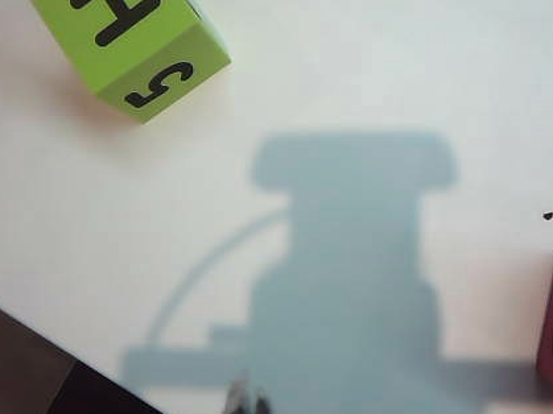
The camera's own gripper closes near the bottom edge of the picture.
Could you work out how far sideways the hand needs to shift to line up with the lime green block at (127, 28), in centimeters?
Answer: left: 6.5
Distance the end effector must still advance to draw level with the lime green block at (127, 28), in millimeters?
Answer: 169
